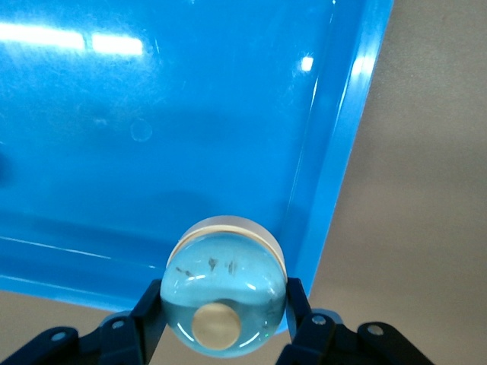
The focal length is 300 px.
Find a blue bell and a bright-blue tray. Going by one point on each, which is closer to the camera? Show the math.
Blue bell: at (224, 293), depth ≈ 12.1 cm
Bright-blue tray: at (191, 115), depth ≈ 20.2 cm
Comparison: 12.1 < 20.2
Closer: blue bell
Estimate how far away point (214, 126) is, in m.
0.203
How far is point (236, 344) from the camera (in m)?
0.125
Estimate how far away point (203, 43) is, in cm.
18.9
